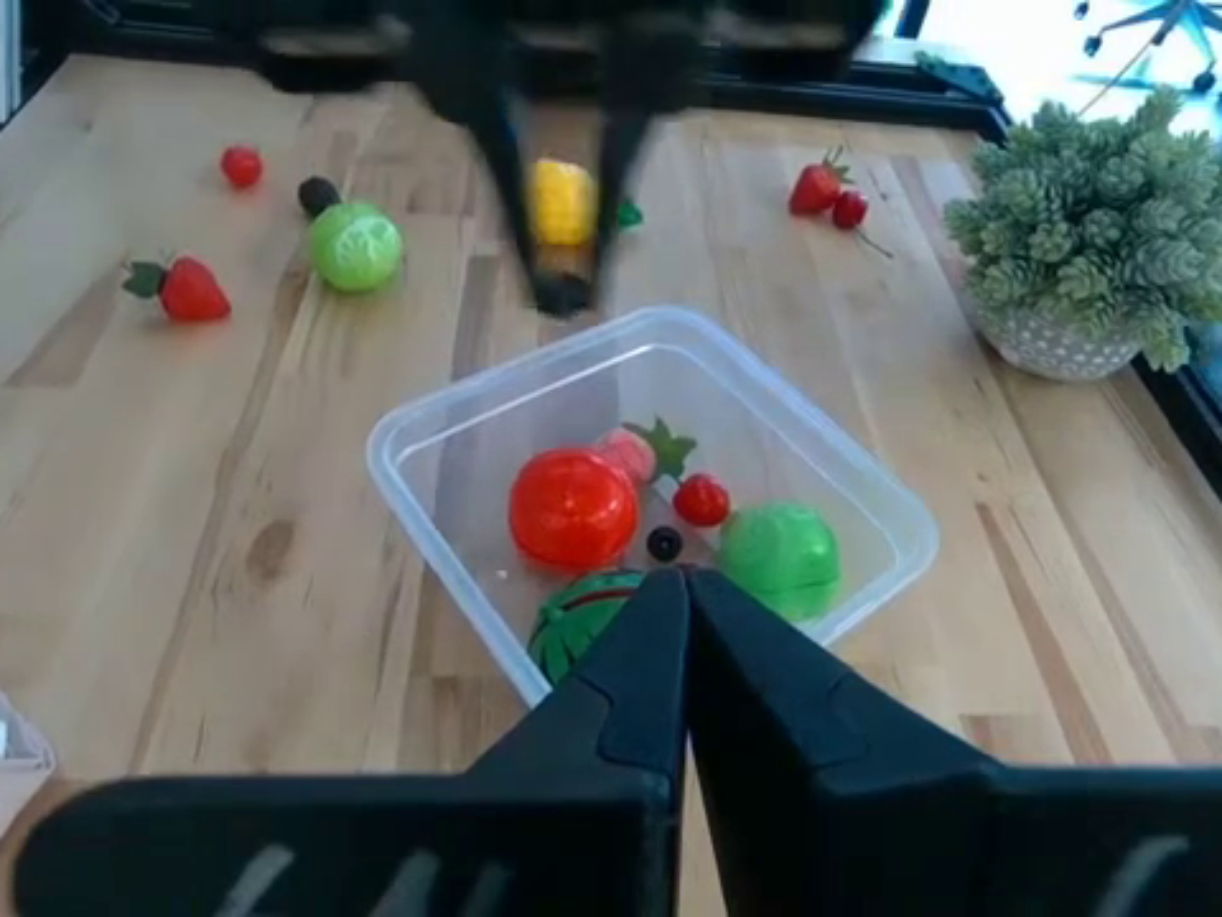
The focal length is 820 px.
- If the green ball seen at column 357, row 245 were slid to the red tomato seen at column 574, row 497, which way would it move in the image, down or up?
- Down.
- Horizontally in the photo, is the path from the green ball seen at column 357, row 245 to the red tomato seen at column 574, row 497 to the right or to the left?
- Right.
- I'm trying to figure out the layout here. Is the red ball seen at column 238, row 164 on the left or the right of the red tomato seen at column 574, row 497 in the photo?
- Left.
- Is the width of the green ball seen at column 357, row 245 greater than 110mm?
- No.
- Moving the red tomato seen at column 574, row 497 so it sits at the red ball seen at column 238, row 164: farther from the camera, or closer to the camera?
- Farther.
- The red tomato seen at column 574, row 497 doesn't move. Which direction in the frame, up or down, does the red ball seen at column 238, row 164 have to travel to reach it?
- Down.
